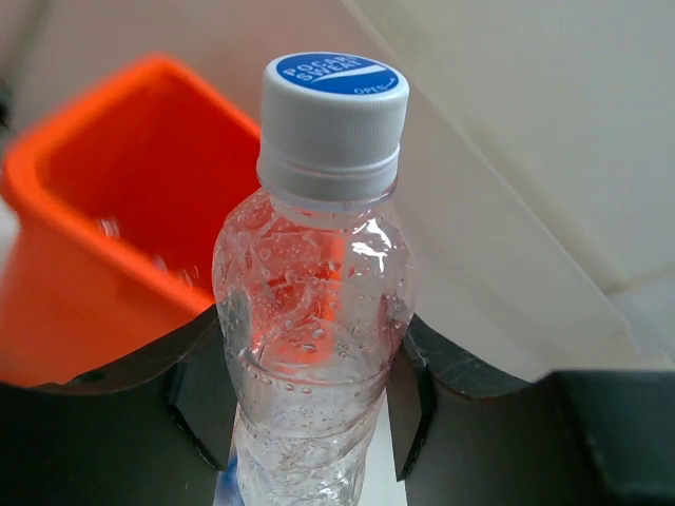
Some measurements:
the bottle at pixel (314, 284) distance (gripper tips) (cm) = 5.2
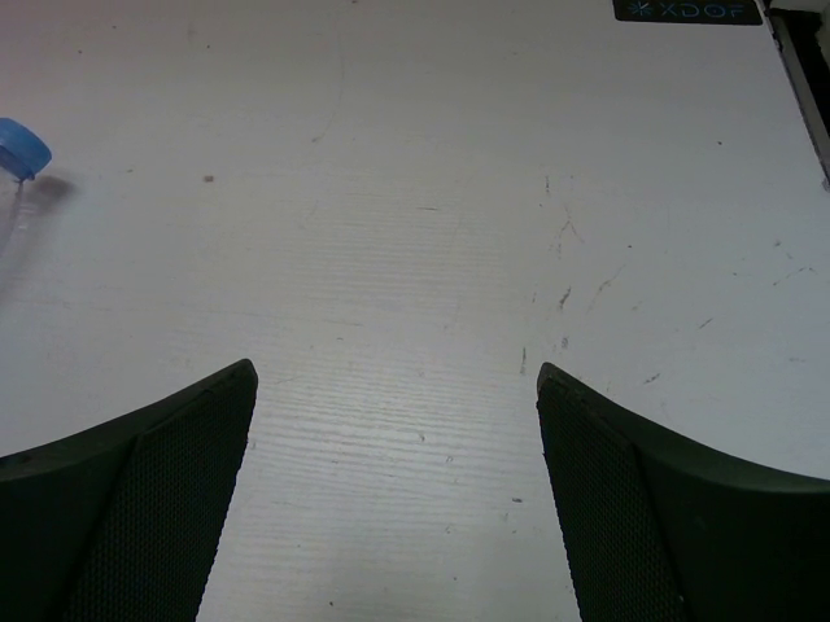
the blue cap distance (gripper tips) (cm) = 28.6
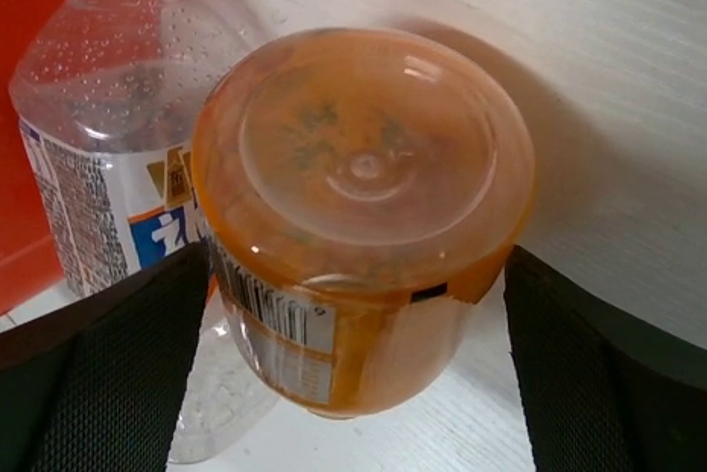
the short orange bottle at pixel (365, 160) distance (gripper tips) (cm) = 3.4
